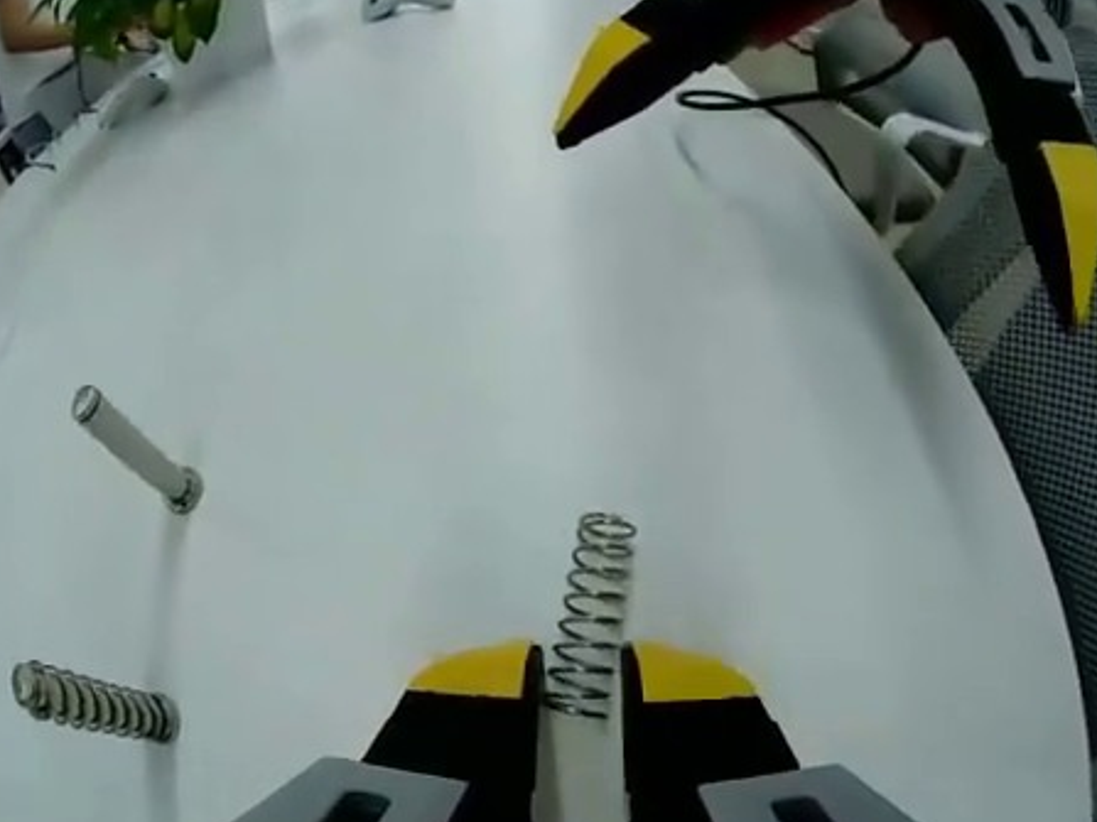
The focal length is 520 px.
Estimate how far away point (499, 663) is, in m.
0.10
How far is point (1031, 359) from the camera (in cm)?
17.2
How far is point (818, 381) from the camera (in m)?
0.17
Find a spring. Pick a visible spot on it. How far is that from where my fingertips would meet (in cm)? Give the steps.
Where the fingertips would meet: pixel (607, 650), depth ≈ 11.6 cm
Spring: pixel (600, 558), depth ≈ 13.7 cm
Forward = object depth - fingertip depth = 13.7 - 11.6 = 2.1 cm
Right of the fingertips ≈ -0.2 cm
Down from the fingertips ≈ -1.8 cm
Straight-line distance = √(forward² + right² + down²) = √(2.1² + (-0.2)² + (-1.8)²) = 2.8 cm
